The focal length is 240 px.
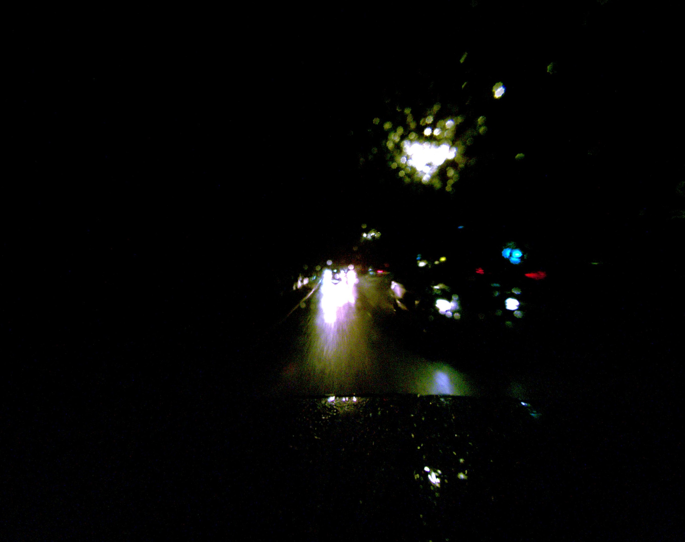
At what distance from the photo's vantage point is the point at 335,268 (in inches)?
1278

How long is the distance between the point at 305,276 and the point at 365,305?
12521 mm

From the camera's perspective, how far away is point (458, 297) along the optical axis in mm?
5659

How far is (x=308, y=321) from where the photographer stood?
7.87 meters

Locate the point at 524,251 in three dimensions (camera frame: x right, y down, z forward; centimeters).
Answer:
(1693, -205, 2256)

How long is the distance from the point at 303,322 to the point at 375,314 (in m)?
2.60

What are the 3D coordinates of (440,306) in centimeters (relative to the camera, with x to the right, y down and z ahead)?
(229, 79, 572)

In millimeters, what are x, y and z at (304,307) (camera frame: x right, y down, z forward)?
(-1834, 1550, 11160)

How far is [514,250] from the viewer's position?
2297 centimetres

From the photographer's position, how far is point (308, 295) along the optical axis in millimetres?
15008

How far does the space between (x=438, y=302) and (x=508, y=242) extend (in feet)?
74.0

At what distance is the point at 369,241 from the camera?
5386 cm

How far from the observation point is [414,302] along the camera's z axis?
6088mm

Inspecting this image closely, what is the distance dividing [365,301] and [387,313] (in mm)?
3632

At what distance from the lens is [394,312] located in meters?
9.05

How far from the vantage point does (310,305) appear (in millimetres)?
11741

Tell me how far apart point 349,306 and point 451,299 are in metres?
5.64
